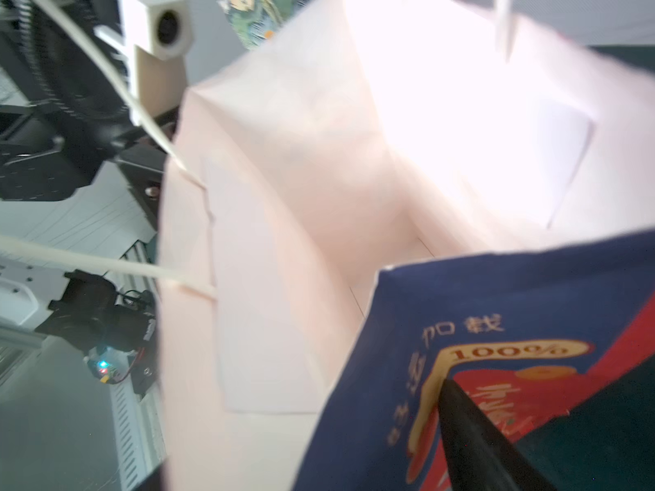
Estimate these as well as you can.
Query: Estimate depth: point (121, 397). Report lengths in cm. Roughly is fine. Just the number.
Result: 46
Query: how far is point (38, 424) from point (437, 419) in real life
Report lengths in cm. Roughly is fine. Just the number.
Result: 74
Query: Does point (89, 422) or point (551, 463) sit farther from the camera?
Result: point (89, 422)
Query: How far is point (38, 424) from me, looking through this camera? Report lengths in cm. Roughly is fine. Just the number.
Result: 52
